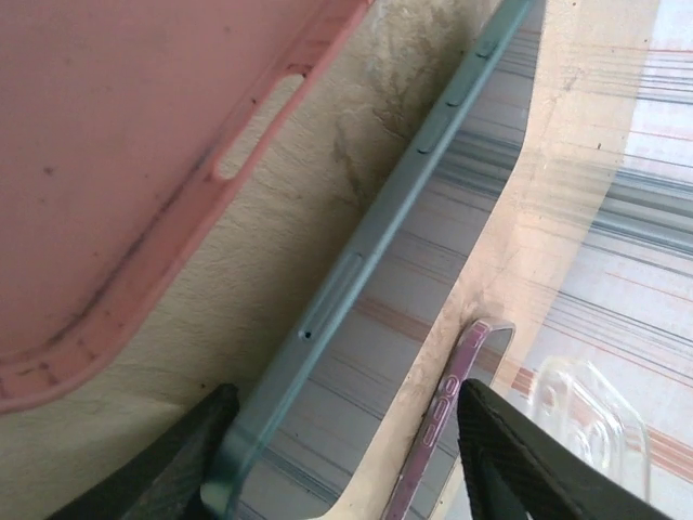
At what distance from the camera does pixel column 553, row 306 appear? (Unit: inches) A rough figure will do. 20 inches.
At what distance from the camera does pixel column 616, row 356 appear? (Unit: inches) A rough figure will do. 18 inches.
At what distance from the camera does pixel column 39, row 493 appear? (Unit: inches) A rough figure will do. 3 inches.
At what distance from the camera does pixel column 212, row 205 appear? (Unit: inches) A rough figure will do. 3 inches.
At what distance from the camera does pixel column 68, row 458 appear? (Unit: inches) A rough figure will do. 3 inches.
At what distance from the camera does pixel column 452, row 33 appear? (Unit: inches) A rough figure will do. 4 inches.
